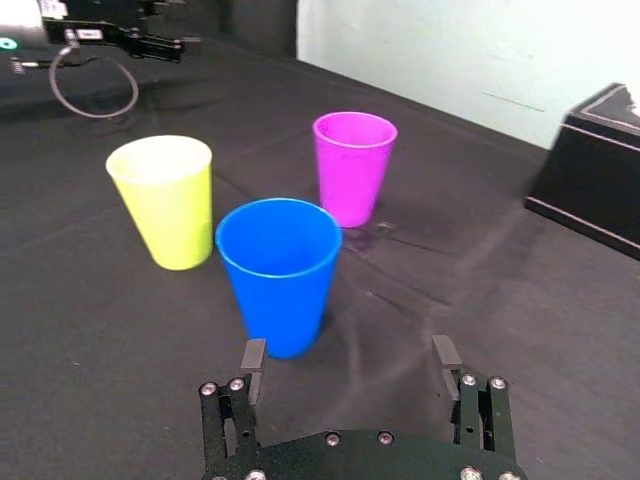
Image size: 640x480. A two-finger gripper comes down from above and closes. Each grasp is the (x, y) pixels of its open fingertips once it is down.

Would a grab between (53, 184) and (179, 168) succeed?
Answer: No

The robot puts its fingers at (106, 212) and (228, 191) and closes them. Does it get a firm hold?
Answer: Yes

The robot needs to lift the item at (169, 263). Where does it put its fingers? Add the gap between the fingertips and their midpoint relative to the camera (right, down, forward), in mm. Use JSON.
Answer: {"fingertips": [[101, 206], [231, 183]], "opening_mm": 86, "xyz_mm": [-107, -36, 271]}

